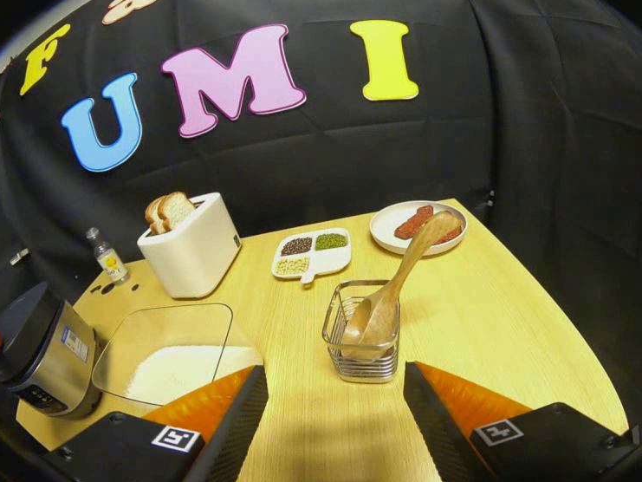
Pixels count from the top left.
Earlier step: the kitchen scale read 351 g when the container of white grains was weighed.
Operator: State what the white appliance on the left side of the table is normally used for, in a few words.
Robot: Toasting slices of bread
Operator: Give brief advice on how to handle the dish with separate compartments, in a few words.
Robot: Keep it level to avoid spills
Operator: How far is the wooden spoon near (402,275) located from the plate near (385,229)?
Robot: 0.33 meters
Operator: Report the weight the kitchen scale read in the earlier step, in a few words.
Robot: 351 g
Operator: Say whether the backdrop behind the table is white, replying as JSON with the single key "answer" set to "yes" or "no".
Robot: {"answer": "no"}
